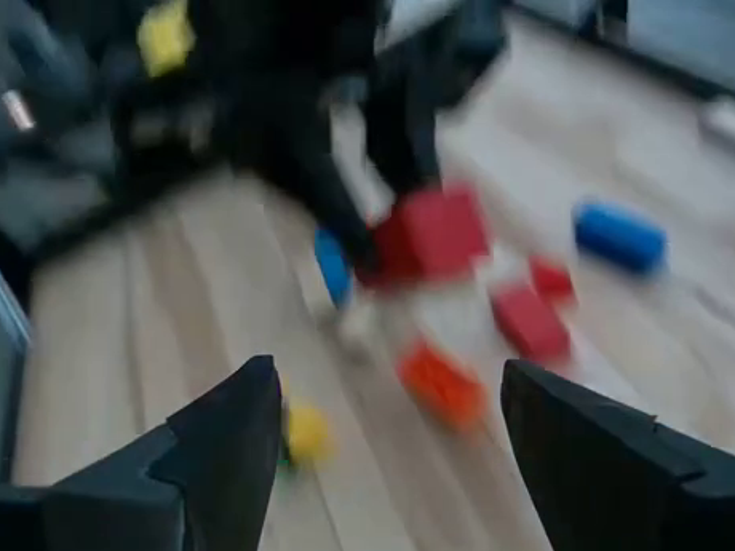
Because of the red block located at (534, 329), which side of the frame is the safe lane, left or right?
(A) left
(B) right
=> A
Which half of the photo should I crop off to keep the red block located at (534, 329), left or right?
(A) left
(B) right
=> A
